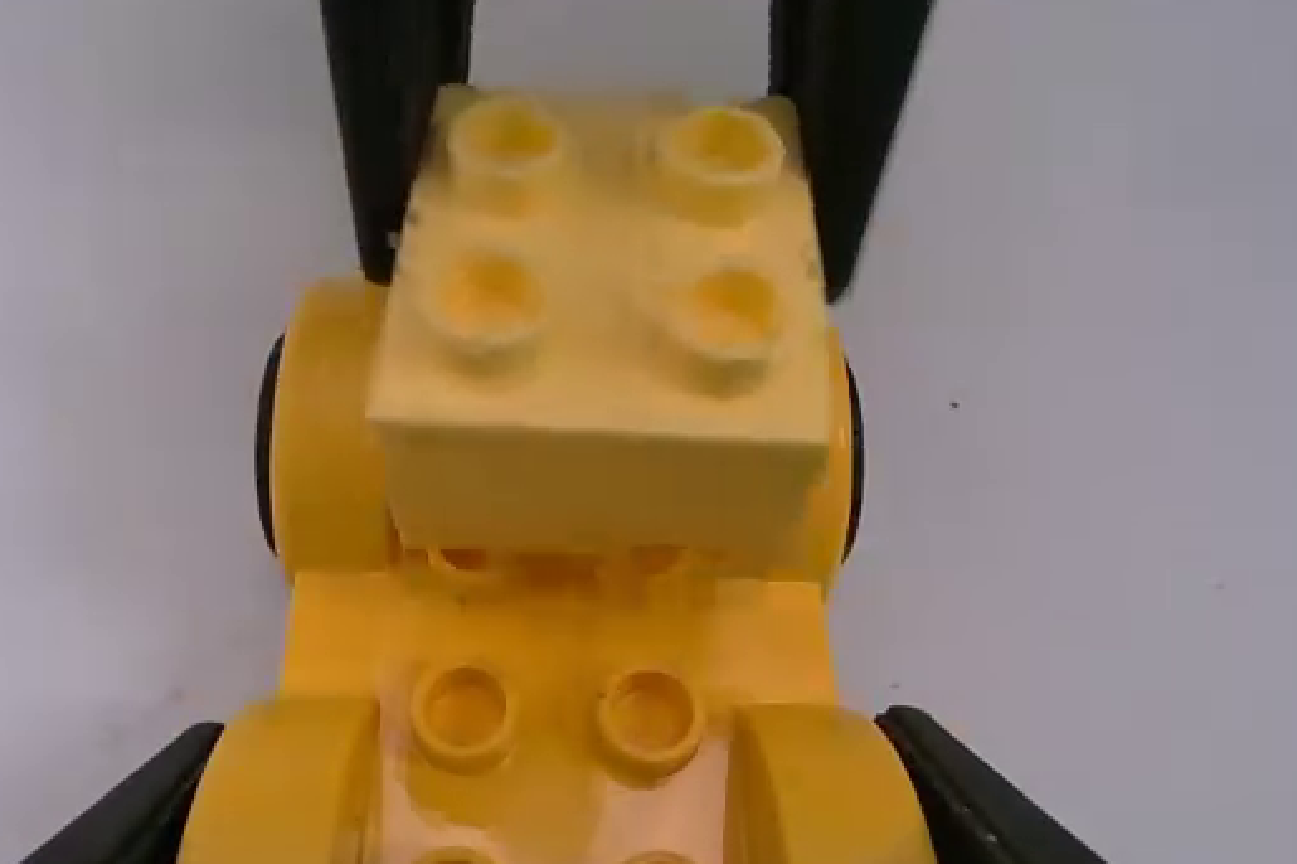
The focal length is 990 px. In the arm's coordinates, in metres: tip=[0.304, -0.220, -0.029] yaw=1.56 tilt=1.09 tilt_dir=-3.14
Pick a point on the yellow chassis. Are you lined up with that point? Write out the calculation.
Yellow chassis: pixel (552, 643)
Going straight down, the gripper lands at: (552, 774)
Error right in the image ≈ 0.001 m
Error up in the image ≈ 0.009 m
Image right, in the arm's axes = (cos(yaw), sin(yaw)) = (cos(1.56), sin(1.56)) = (0.011, 1.000)
Image up, in the arm's axes = (-sin(yaw), cos(yaw)) = (-1.000, 0.011)
Move = error right · image right + error up · image up = 0.001 · (0.011, 1.000) + 0.009 · (-1.000, 0.011) = (-0.009, 0.001) m
Goal = tip + move = (0.304, -0.220) + (-0.009, 0.001) = (0.295, -0.219) m
Length of the move = √((-0.009)² + 0.001²) = 0.009 m
Lined up (within 0.02 m)? 0.009 < 0.02, so yes
